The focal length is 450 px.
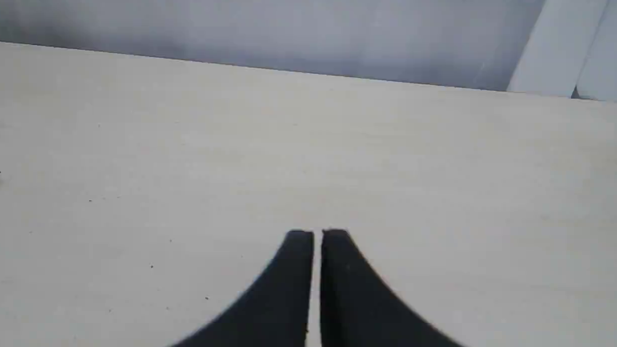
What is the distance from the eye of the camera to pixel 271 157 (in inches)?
18.63

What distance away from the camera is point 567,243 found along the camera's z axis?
0.40 metres

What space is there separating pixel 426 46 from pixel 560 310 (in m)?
0.46

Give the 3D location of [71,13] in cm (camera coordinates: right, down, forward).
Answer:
(-36.2, -24.6, 68.6)

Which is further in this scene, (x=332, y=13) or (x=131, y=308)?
(x=332, y=13)

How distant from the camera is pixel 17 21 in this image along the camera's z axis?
698mm

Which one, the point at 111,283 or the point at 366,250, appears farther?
the point at 366,250

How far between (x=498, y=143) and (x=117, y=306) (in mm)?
446

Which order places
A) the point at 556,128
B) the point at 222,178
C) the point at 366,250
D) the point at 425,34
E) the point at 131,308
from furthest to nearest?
the point at 425,34
the point at 556,128
the point at 222,178
the point at 366,250
the point at 131,308

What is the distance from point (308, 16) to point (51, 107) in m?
0.37

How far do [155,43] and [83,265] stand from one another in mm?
468

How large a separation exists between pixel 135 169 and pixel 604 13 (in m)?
0.64

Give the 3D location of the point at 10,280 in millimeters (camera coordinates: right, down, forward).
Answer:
(-208, 75, 316)

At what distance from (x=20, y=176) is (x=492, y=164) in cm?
47.6

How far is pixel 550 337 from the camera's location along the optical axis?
12.40 inches

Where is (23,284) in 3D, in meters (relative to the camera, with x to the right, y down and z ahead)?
(-0.197, 0.077, 0.314)

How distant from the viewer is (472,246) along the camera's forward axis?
38.5cm

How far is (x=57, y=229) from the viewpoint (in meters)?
0.36

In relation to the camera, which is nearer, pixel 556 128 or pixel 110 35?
pixel 556 128

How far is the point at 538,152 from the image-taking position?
531mm

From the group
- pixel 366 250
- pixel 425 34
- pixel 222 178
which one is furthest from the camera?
pixel 425 34

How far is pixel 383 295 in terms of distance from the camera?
0.271 ft

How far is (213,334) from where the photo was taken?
6.8 centimetres
